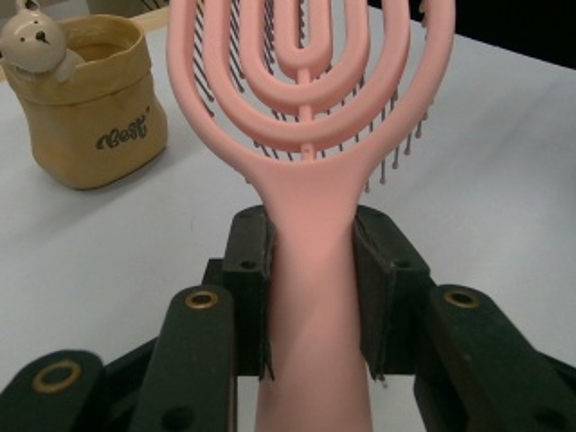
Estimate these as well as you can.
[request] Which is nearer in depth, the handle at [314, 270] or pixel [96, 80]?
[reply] Going with the handle at [314, 270].
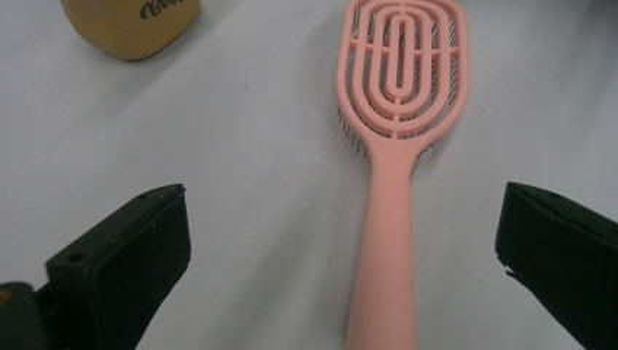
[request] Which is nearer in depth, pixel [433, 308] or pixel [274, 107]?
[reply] Going with pixel [433, 308].
